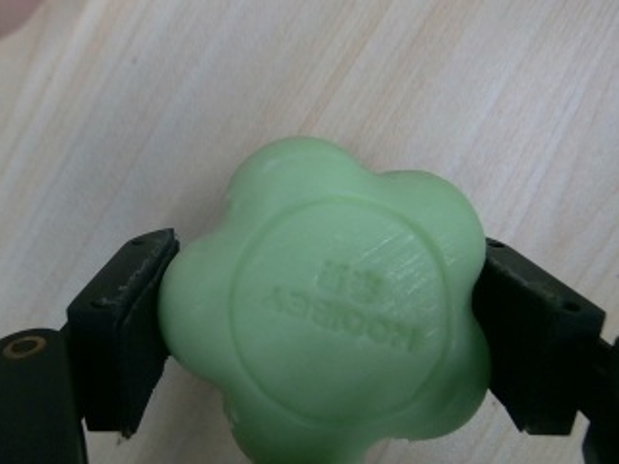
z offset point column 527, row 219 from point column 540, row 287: 5.4 cm
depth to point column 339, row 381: 7.4 cm
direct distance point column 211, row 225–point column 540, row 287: 8.3 cm
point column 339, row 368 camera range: 7.4 cm
